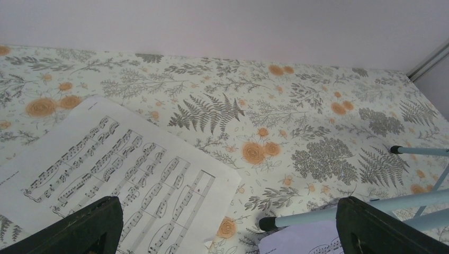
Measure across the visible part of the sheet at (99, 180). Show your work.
Real size ≈ 29.7 cm
Opposite edges: (29, 147), (214, 235)
Size in the image = √((214 - 29)² + (235 - 147)²) = 205 px
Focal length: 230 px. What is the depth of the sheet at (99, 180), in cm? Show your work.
Distance = focal length × real size / size in the image = 230 × 29.7 / 205 = 33.3 cm
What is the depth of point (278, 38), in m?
0.549
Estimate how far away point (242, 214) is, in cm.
35.3
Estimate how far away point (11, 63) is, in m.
0.405
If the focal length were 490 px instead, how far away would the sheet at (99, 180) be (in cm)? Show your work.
Distance = focal length × real size / size in the image = 490 × 29.7 / 205 = 71.0 cm
